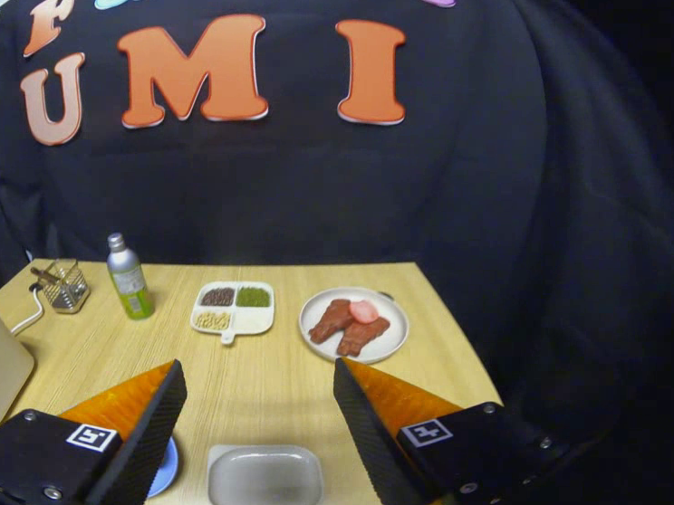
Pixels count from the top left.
**Question:** The spot at pixel (426,62) farther than the spot at pixel (293,361) by?
**Answer:** 8.5 centimeters

**Question:** Say the depth of the spot at pixel (427,147).
**Answer:** 66.2 centimeters

**Question:** Depth reading at the spot at pixel (165,186)?
**Answer:** 64.2 centimeters

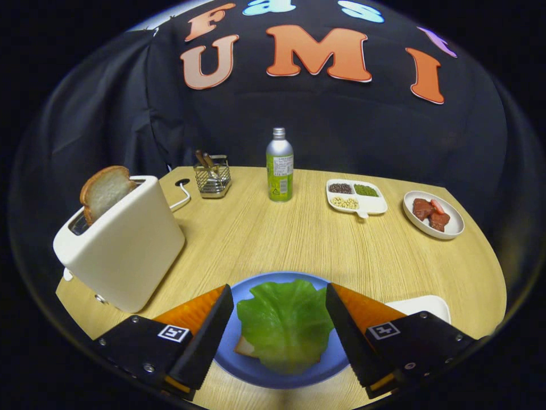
**Question:** The spot at pixel (404,105) farther than the spot at pixel (336,243) by?
**Answer:** 9.6 centimeters

**Question:** Say the depth of the spot at pixel (393,287).
**Answer:** 23.2 centimeters

**Question:** Depth reading at the spot at pixel (212,172)?
**Answer:** 45.9 centimeters

